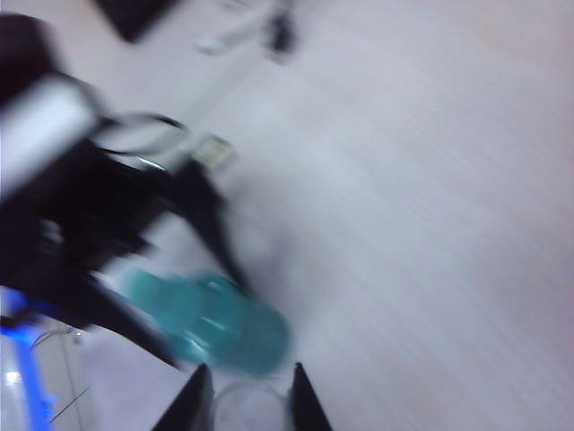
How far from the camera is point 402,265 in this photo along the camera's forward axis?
0.250m

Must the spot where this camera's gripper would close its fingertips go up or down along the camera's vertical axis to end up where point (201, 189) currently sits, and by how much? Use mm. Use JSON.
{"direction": "up", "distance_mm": 53}

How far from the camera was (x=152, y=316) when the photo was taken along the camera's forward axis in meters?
0.188

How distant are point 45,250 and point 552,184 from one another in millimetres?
281

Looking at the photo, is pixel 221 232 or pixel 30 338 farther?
pixel 30 338

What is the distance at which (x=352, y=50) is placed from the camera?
0.345m

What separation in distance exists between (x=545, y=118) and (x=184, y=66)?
35.8cm

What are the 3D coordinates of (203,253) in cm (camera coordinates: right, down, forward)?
(-7.1, 3.2, 32.7)

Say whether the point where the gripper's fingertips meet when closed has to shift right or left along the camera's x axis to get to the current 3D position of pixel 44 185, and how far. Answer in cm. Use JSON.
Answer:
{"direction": "left", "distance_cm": 10.4}

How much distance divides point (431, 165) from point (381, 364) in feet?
0.423

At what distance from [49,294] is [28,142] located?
9.1 cm

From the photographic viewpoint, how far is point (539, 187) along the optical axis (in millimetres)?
232

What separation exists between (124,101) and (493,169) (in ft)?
1.342

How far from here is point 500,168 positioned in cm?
24.7

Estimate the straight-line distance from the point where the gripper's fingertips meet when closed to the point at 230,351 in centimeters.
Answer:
11.9

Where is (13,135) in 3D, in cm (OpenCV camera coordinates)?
(-11.3, -3.2, 16.6)

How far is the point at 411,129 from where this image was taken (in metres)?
0.287

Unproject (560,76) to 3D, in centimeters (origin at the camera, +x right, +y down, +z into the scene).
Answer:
(16.5, -8.5, 25.2)

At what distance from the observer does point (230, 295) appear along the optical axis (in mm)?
212

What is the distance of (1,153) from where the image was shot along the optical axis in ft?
0.532

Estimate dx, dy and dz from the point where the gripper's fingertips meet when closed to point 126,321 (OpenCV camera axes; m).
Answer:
(-0.079, 0.019, 0.121)

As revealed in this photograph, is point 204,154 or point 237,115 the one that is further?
point 237,115

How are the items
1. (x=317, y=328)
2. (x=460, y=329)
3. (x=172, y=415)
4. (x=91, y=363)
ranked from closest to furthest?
(x=172, y=415) < (x=460, y=329) < (x=317, y=328) < (x=91, y=363)

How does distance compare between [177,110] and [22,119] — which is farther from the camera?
[177,110]

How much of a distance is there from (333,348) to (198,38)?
378mm

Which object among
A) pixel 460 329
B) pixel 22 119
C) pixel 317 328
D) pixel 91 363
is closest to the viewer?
pixel 22 119

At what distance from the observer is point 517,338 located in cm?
20.8
